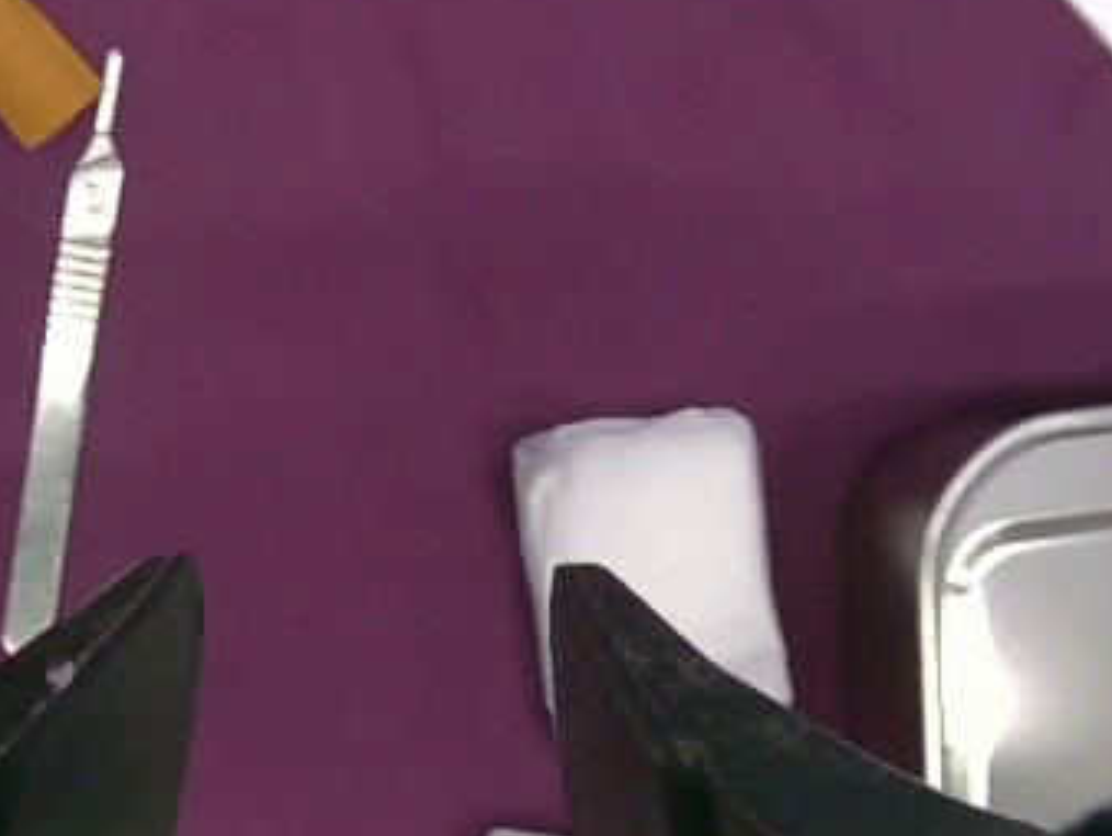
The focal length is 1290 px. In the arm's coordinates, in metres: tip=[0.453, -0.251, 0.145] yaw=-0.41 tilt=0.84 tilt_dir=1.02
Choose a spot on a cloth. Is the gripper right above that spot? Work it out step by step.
Cloth: at (593, 64)
Spot straight below the gripper: (312, 485)
Error right in the image ≈ 0.059 m
Error up in the image ≈ 0.087 m
Image right, in the arm's axes = (cos(yaw), sin(yaw)) = (cos(-0.41), sin(-0.41)) = (0.917, -0.399)
Image up, in the arm's axes = (-sin(yaw), cos(yaw)) = (0.399, 0.917)
Move = error right · image right + error up · image up = 0.059 · (0.917, -0.399) + 0.087 · (0.399, 0.917) = (0.089, 0.056) m
Goal = tip + move = (0.453, -0.251) + (0.089, 0.056) = (0.542, -0.195) m
Distance to move = √(0.089² + 0.056²) = 0.105 m
Lined up (within 0.02 m)? 0.105 ≥ 0.02, so no
